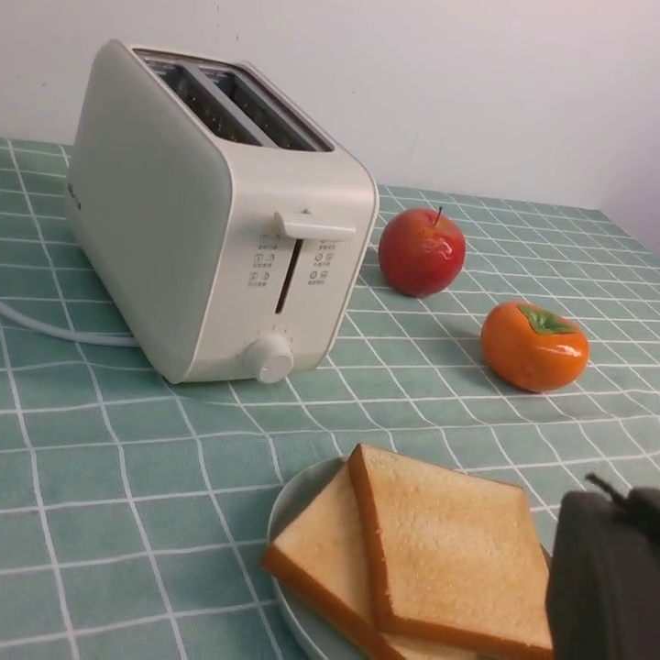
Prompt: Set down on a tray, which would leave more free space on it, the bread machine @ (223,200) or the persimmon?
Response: The persimmon.

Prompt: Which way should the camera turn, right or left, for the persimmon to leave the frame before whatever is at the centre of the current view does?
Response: Left.

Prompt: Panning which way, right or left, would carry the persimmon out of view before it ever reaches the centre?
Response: Left.

